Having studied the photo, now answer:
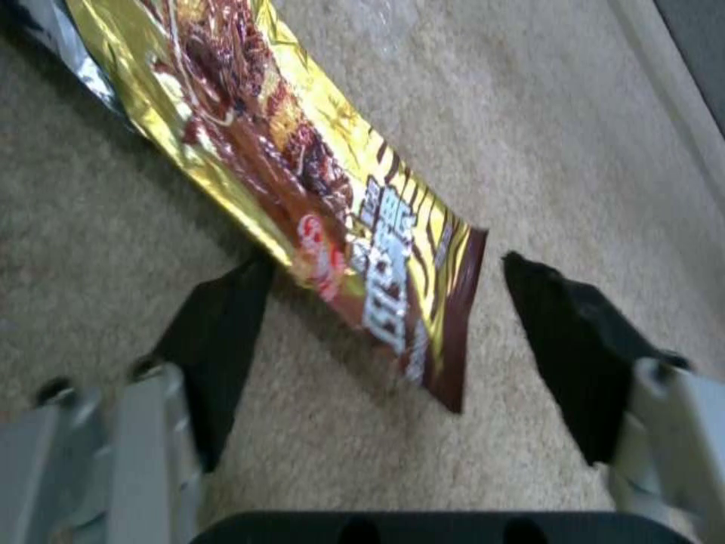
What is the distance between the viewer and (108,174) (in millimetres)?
112

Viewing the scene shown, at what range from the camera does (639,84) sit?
0.39m

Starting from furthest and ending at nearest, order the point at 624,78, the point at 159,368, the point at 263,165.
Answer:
the point at 624,78 > the point at 263,165 > the point at 159,368

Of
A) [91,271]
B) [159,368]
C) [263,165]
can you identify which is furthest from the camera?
[263,165]

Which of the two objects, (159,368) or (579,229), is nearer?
(159,368)

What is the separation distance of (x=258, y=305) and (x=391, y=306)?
4.8 cm

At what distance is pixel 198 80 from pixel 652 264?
1.153 ft

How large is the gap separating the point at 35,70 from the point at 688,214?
1.695 feet

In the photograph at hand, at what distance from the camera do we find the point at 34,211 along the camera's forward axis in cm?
10.0

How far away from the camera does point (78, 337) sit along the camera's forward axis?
0.325 feet

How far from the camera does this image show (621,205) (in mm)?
299

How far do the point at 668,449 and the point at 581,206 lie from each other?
0.716 ft

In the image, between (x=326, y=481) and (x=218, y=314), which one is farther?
(x=326, y=481)

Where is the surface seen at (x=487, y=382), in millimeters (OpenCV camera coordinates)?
(58, 38, 173)

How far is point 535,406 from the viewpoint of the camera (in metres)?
0.19

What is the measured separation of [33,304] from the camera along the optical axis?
0.10m

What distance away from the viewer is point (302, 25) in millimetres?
161

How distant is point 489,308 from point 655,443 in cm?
10.7

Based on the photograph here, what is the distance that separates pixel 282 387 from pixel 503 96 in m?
0.20

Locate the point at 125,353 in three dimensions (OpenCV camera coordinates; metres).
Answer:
(-0.068, 0.017, 0.104)

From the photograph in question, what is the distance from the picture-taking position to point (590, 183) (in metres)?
0.28

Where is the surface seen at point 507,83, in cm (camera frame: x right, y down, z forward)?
(9.7, -9.7, 24.5)
